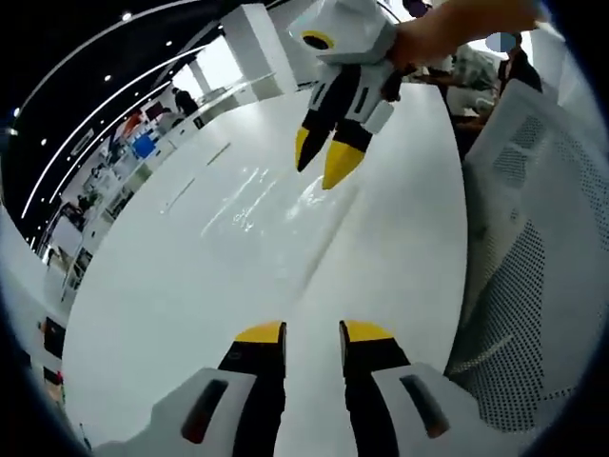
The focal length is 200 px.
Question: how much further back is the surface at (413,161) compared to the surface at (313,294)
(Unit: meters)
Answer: About 0.075 m further away.

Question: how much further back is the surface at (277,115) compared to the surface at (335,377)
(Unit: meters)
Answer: About 0.442 m further away.

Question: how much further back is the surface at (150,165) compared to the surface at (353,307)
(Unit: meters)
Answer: About 1.413 m further away.

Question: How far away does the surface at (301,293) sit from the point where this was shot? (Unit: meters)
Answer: Close to 0.193 m.

